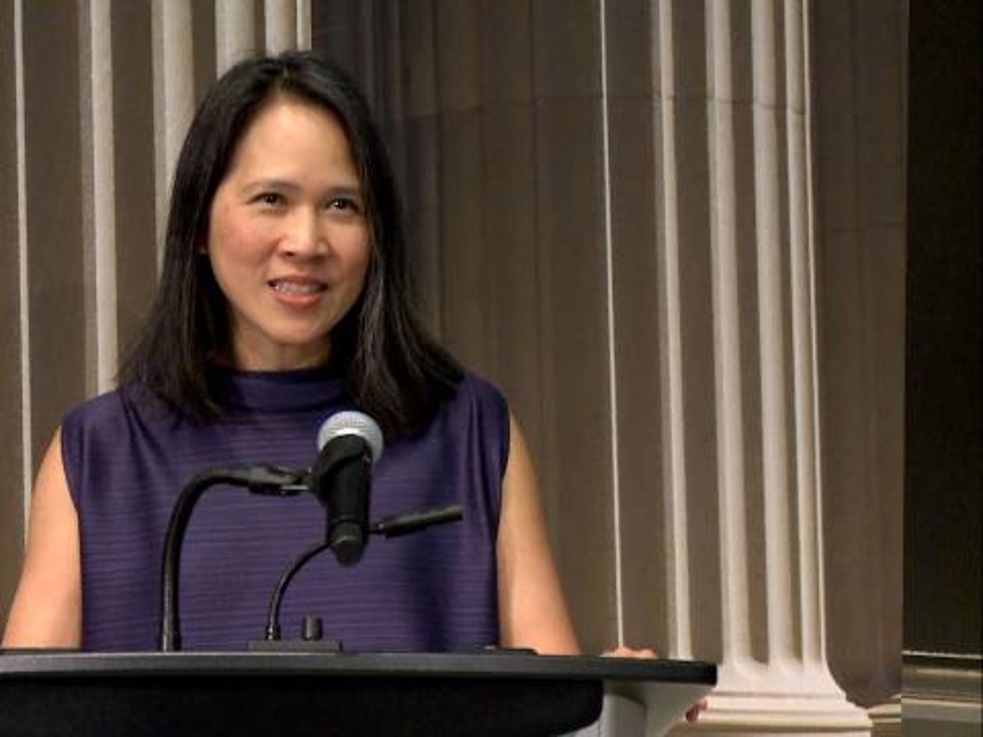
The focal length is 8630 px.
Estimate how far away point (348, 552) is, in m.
5.100
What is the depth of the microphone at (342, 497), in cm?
505.6
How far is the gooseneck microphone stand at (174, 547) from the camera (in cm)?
512.2
